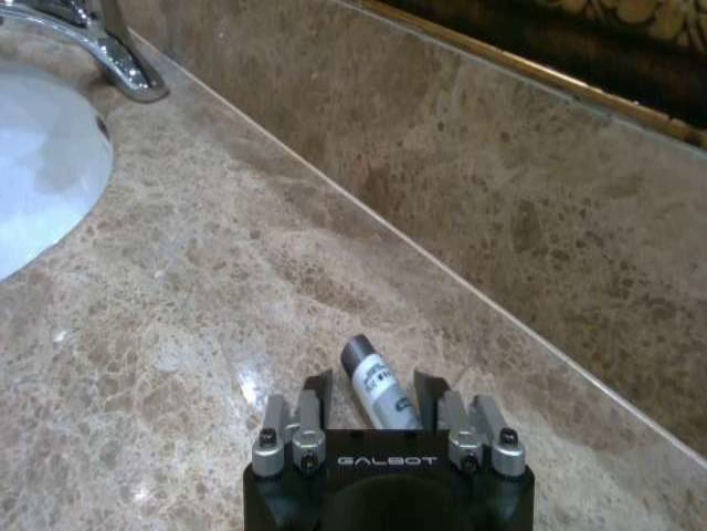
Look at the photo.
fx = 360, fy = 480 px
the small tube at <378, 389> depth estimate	0.200 m
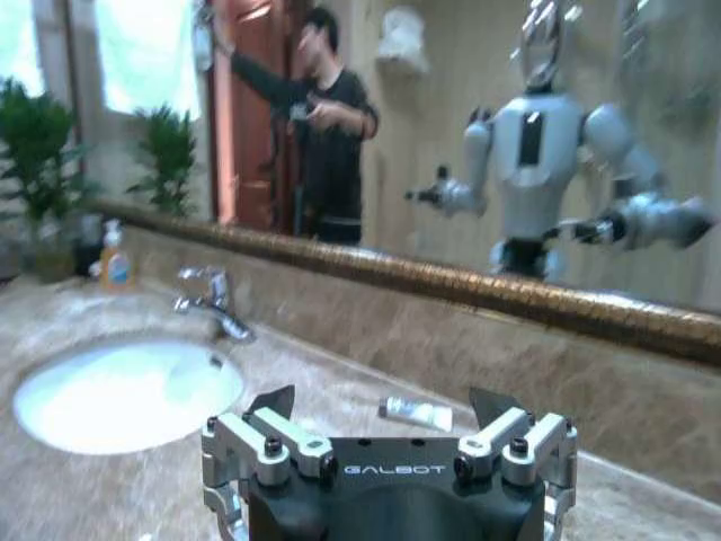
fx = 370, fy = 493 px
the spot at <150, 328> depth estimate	0.895 m
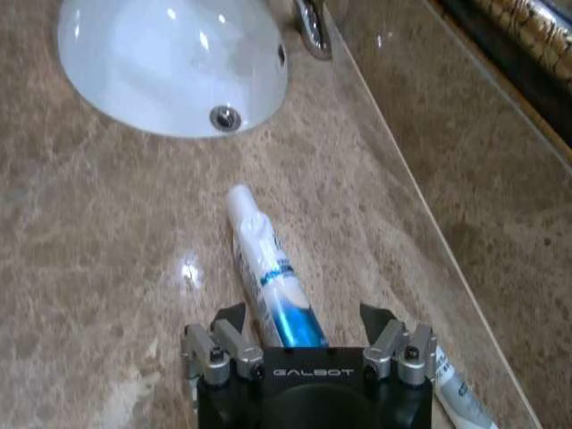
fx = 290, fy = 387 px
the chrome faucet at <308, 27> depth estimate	0.495 m
